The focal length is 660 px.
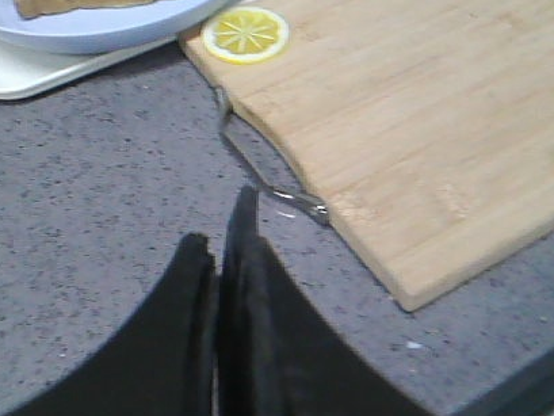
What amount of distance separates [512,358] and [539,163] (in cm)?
10.7

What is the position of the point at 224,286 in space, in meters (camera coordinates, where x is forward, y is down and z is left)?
(0.123, 0.014, 0.010)

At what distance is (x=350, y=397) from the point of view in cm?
7.4

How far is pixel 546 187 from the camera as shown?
34.8 cm

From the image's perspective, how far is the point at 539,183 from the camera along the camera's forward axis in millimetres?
349

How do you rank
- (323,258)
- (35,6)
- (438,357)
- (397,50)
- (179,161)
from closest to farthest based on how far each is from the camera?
(438,357)
(323,258)
(179,161)
(397,50)
(35,6)

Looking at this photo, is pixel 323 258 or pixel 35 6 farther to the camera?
pixel 35 6

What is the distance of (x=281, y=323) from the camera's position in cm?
9.1

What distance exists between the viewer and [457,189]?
1.140 feet

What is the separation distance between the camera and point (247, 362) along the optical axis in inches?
3.60

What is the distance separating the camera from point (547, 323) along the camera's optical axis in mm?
320

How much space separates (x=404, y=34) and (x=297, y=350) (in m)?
0.375

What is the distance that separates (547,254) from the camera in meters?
0.342

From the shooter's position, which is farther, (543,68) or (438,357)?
(543,68)

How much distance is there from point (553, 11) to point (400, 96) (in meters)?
0.134

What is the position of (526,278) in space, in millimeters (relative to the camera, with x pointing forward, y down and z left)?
(334, 33, -118)

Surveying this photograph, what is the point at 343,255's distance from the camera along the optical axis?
34.1cm

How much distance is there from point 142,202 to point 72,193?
0.042 m

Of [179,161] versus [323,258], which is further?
[179,161]

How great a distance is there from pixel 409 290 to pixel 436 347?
27 mm

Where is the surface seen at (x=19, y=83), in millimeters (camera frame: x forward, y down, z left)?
(424, -82, 170)

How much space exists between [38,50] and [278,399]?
39.2cm

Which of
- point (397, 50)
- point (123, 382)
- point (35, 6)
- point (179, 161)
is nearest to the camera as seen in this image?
point (123, 382)
